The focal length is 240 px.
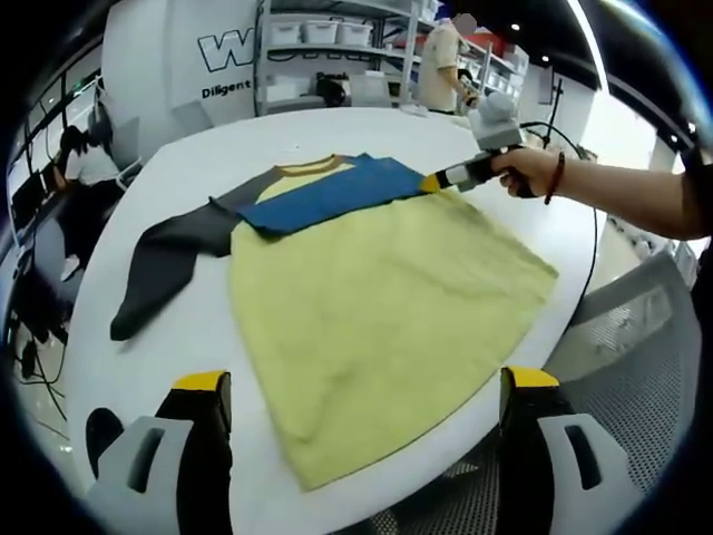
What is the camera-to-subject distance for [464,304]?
0.21 meters

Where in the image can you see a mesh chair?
(635, 323)

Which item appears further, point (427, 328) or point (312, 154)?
point (312, 154)

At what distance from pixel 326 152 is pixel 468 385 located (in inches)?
19.52

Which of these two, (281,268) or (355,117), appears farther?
(355,117)

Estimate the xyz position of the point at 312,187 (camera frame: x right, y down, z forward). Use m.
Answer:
(-0.075, -0.121, 0.338)

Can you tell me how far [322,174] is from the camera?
379 mm

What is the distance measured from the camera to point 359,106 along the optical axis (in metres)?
1.72

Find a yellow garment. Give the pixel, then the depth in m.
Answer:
(379, 290), 0.220 m

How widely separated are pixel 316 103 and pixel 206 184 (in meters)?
1.97

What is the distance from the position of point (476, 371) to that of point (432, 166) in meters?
0.43

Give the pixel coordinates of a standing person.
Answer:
[440, 67]

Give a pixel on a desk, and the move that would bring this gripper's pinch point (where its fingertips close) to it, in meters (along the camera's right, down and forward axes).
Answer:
[334, 128], offset (-0.082, -0.481, 0.514)

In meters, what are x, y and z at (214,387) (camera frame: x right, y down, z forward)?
(-0.062, 0.050, 0.075)

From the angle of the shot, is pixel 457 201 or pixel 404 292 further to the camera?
pixel 457 201

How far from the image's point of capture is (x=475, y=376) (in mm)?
164

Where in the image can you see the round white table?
[167,357]

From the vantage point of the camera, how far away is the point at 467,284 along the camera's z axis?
0.764ft

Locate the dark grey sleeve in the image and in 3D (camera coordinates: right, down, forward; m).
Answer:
[167, 262], at (-0.236, -0.006, 0.214)

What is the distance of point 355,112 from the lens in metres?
0.90

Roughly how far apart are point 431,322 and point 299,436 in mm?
143

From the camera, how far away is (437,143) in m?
0.63

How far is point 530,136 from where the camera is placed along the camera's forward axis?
133.0 centimetres
